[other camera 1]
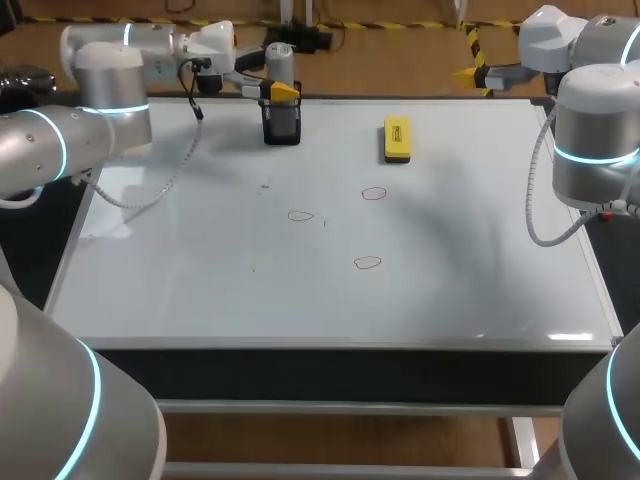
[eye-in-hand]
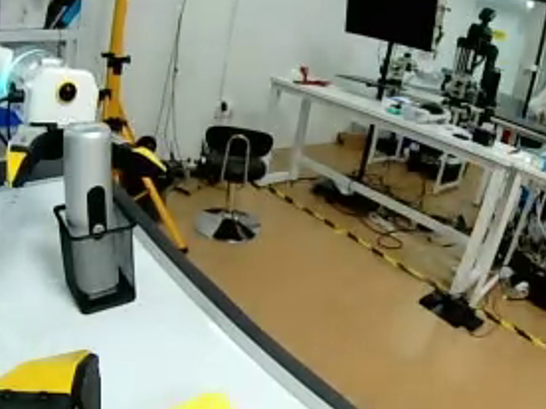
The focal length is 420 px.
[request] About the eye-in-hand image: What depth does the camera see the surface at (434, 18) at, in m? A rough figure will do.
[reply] about 2.1 m
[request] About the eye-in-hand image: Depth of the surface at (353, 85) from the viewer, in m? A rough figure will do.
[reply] about 2.7 m
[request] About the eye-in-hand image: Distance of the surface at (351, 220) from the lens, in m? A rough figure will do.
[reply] about 2.6 m
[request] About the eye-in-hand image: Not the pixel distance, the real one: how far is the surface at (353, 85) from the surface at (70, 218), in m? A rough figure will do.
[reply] about 2.6 m
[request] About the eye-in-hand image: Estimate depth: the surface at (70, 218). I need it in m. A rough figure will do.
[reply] about 0.4 m
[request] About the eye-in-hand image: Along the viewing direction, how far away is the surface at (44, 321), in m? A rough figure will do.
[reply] about 0.4 m
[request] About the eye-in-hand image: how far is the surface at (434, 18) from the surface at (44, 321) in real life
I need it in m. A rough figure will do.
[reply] about 2.3 m
